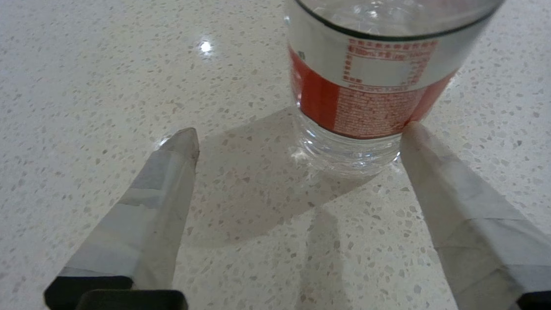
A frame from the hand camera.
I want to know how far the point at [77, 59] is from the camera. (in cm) That's 24.1 centimetres.
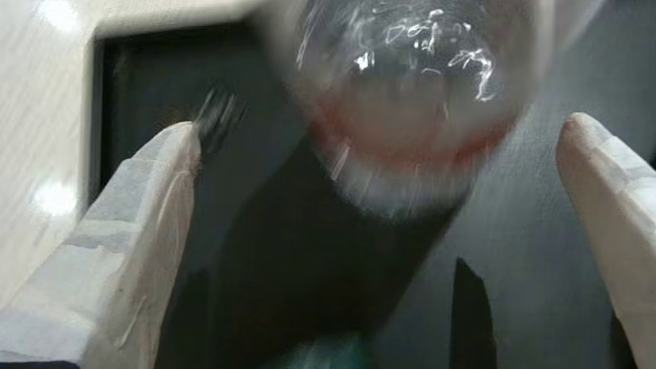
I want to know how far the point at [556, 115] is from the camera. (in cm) That's 20.3 centimetres.
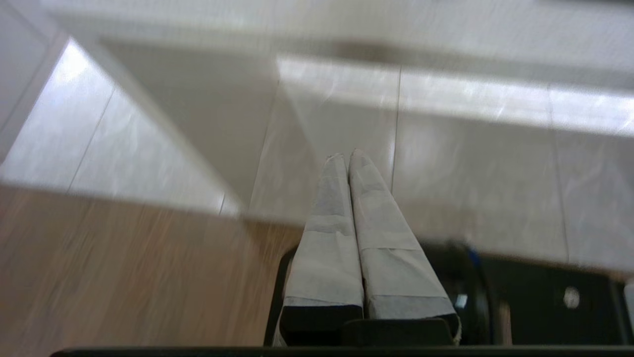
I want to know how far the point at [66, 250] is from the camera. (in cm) That's 101.4 centimetres.
